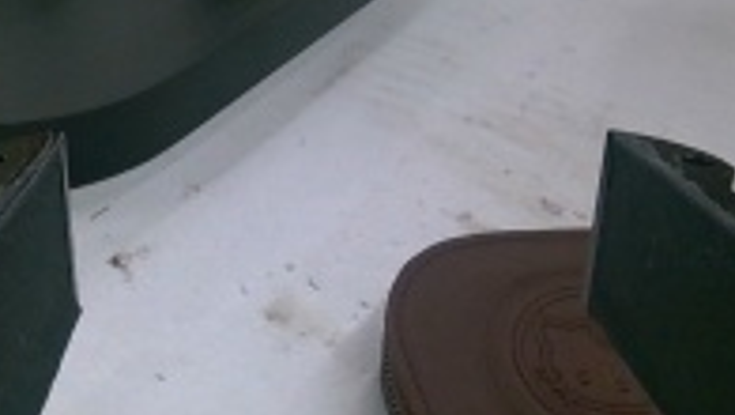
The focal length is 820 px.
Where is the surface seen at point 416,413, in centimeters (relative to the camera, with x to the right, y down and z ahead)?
(1.0, 4.6, 18.8)

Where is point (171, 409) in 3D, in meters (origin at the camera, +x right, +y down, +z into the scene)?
(-0.050, 0.051, 0.204)

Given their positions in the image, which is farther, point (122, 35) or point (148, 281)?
point (122, 35)

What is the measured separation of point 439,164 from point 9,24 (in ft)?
0.612

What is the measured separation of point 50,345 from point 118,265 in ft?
0.481

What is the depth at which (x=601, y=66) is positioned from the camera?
364mm

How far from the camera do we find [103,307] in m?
0.224

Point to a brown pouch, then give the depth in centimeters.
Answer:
[571,405], 19.3 centimeters

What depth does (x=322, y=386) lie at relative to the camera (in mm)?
218

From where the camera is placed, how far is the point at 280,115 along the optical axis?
0.998 feet

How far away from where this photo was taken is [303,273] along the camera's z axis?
9.70 inches

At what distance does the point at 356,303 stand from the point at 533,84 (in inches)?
5.84

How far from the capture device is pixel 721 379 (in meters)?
0.087

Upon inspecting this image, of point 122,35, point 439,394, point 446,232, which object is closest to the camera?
point 439,394

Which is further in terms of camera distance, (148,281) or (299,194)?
(299,194)

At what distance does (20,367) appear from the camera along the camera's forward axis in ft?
0.278

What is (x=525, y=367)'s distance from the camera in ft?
0.654
